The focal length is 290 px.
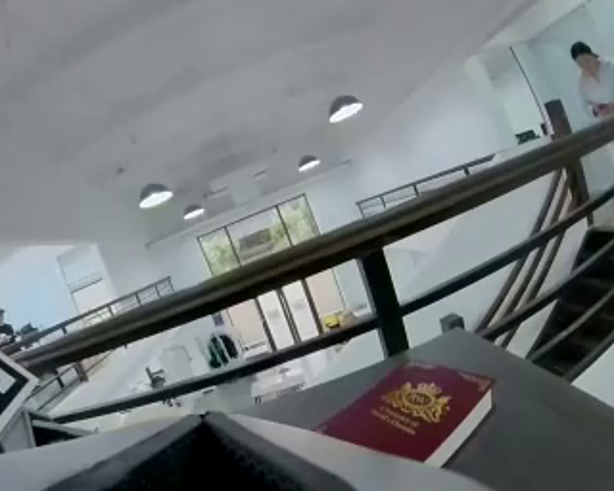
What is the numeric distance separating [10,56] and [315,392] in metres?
3.61

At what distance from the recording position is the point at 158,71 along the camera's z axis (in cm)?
314.7

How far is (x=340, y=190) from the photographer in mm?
7953

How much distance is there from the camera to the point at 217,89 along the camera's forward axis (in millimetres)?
4084

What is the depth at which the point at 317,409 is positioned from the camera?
0.49 metres

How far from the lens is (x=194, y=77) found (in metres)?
3.62

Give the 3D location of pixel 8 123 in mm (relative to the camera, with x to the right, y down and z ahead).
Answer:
(-3346, -1624, 2128)

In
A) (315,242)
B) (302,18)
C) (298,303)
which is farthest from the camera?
(298,303)

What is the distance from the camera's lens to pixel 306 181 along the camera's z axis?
7.96 metres

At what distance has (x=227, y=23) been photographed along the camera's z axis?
307.2cm

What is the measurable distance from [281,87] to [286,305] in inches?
209.93

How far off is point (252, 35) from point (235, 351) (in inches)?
274.99

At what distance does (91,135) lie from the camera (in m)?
3.30

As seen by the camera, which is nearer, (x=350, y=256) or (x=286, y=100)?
(x=350, y=256)

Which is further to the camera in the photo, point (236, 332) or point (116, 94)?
point (236, 332)

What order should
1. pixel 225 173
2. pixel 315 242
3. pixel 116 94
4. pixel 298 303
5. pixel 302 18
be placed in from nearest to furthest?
pixel 315 242 → pixel 116 94 → pixel 302 18 → pixel 225 173 → pixel 298 303

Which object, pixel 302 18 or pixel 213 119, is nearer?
pixel 302 18

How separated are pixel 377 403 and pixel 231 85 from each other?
479.4cm

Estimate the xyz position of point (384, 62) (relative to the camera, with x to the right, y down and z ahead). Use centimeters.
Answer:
(146.7, -307.1, 477.7)

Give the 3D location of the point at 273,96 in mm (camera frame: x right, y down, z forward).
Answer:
(-473, -2643, 4960)

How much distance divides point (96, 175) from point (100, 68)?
7.503 ft

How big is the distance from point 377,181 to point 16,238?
695.8 cm

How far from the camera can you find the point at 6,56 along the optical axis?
1.53 meters
